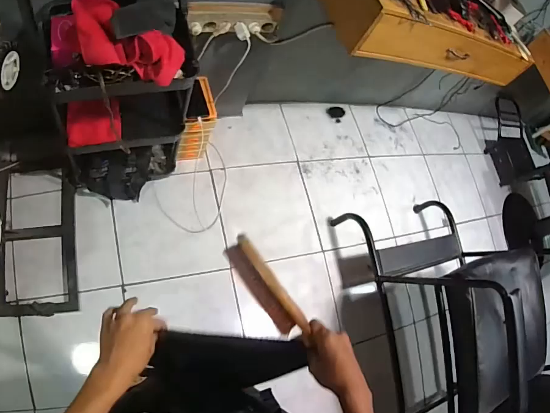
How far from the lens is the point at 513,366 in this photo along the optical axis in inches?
30.56

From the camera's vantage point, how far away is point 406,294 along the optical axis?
160.2 cm

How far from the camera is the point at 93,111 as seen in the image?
1078 millimetres

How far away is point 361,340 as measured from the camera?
136.5 centimetres

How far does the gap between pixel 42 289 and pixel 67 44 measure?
0.821m

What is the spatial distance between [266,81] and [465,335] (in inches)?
47.25

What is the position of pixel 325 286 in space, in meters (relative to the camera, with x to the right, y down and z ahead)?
(0.206, 0.309, 1.461)

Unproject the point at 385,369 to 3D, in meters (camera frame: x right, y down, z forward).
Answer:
(0.438, 0.586, 1.269)

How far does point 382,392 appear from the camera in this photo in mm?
1258

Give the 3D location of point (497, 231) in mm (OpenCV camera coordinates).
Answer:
(1335, 109, 1935)

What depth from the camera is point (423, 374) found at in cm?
150.9

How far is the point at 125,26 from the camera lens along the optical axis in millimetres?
690

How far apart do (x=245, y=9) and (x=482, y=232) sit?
1.662 metres

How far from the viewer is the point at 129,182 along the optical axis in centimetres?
126.3

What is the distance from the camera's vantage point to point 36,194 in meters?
1.202
